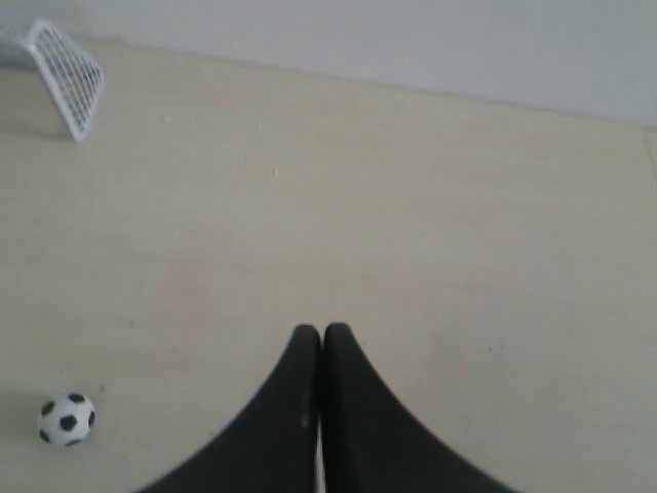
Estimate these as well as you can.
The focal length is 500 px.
How far into the scene is the spot at pixel <142, 449>, counting from the camera? (Unit: centimetres)
36.1cm
what's the real distance the spot at pixel <23, 399> to the spot at pixel <321, 395>
(Unit: centimetres)
35.9cm
Depth estimate for the spot at pixel <396, 477>, please. (Unit: centimetres)
6.2cm
In the actual world, the spot at pixel <396, 477> is how far from the spot at pixel <179, 54>? (Unit: centimetres)
55.8cm
Say the depth of the spot at pixel <179, 54>. (Unit: centimetres)
54.9cm
